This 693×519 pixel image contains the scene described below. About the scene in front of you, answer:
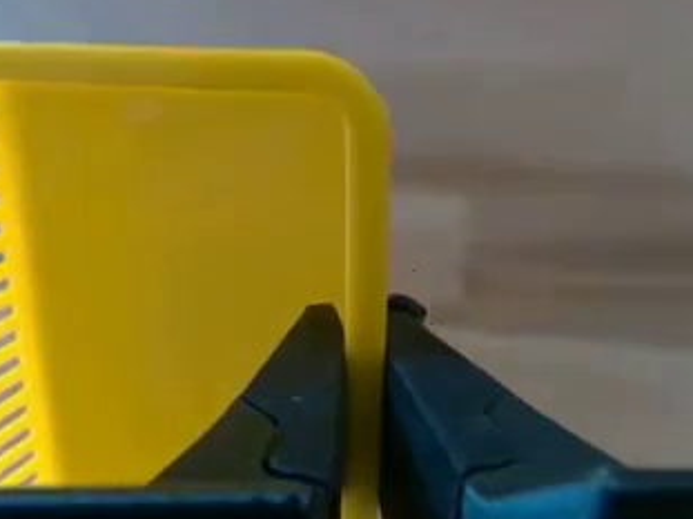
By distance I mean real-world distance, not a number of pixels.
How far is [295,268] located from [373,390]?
0.073 metres

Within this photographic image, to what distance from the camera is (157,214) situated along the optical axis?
6.45 inches

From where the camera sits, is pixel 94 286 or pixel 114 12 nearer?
pixel 94 286

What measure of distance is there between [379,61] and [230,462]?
0.207 m

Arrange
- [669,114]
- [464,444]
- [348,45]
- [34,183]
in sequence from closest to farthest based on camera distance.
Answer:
[464,444] < [34,183] < [669,114] < [348,45]

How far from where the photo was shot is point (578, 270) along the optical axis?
233 millimetres

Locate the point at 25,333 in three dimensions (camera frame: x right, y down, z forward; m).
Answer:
(-0.080, 0.018, 0.174)

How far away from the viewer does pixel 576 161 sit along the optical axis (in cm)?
23.1

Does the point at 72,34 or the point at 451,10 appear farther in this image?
the point at 72,34

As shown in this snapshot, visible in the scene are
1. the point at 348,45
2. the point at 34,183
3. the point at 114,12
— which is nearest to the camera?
the point at 34,183

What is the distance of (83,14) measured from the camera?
11.29 inches

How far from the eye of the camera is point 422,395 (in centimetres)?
7.7

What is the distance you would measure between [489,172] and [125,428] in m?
0.138

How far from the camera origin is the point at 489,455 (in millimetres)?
65

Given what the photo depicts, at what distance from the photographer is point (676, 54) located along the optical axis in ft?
0.725

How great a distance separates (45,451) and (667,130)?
0.651 feet

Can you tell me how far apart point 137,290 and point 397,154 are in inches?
4.43

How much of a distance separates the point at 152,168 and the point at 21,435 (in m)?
0.076

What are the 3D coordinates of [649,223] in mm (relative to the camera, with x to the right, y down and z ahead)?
(91, -11, 226)

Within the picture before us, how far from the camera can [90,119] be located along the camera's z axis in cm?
16.0

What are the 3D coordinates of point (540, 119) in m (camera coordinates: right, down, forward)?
(0.061, -0.045, 0.234)

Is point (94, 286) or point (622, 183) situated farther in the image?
point (622, 183)

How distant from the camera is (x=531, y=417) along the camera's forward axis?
73 millimetres
